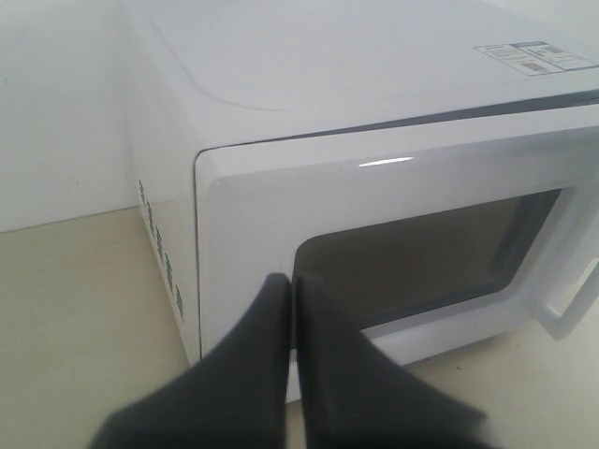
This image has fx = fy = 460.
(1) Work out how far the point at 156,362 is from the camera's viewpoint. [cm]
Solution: 44.3 centimetres
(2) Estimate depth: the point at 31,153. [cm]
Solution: 51.7 centimetres
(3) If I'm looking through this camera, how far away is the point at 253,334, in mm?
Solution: 83 millimetres
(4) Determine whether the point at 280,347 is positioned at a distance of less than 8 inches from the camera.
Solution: yes
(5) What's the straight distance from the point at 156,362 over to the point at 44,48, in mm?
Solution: 328 millimetres
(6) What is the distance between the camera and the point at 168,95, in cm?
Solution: 29.0 centimetres
